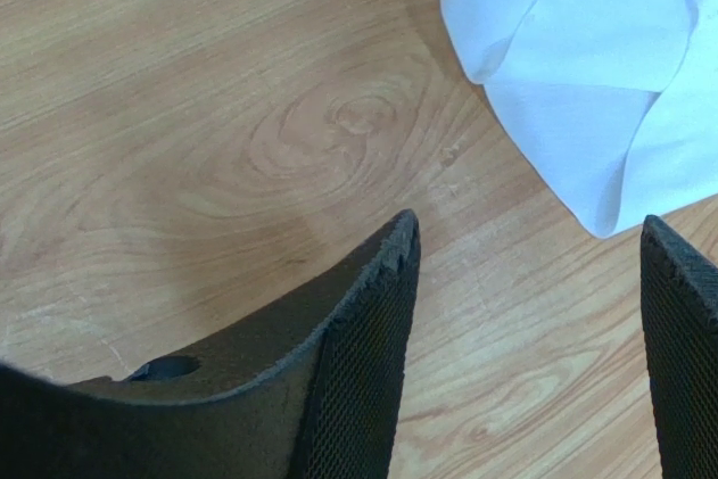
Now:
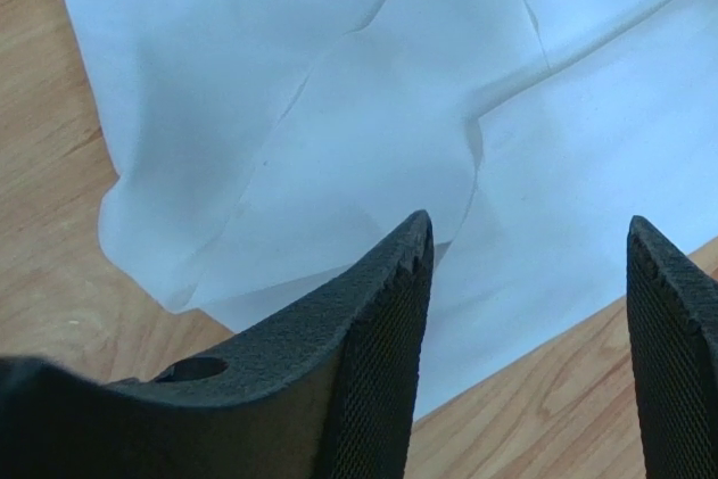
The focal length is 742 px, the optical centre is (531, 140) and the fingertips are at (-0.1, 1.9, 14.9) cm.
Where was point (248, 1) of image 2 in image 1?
out of view
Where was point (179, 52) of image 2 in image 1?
out of view
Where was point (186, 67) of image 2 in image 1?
out of view
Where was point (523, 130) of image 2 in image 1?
out of view
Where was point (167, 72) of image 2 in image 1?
out of view
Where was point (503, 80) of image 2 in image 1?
out of view
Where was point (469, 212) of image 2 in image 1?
[681, 68]
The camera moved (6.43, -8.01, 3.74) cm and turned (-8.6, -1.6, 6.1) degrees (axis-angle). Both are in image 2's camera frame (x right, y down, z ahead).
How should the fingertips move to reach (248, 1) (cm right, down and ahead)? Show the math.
Match in image 1: out of view, so can't triangulate
Depth by eye ≈ 16.3 cm
Right of the camera = (x - centre x) × depth / focal length = (248 - 531) × 16.3 / 742 = -6.2 cm
Down from the camera = (y - centre y) × depth / focal length = (1 - 140) × 16.3 / 742 = -3.1 cm
From the fingertips = (right, down, depth) - fingertips = (-6.2, -3.1, 16.3) - (-0.1, 1.9, 14.9) = (-6.1, -5.0, 1.4) cm
Is that point where the fingertips would close? no
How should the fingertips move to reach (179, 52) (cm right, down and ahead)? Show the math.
Match in image 1: out of view, so can't triangulate
Depth by eye ≈ 15.7 cm
Right of the camera = (x - centre x) × depth / focal length = (179 - 531) × 15.7 / 742 = -7.4 cm
Down from the camera = (y - centre y) × depth / focal length = (52 - 140) × 15.7 / 742 = -1.9 cm
From the fingertips = (right, down, depth) - fingertips = (-7.4, -1.9, 15.7) - (-0.1, 1.9, 14.9) = (-7.3, -3.8, 0.8) cm
Is that point where the fingertips would close? no
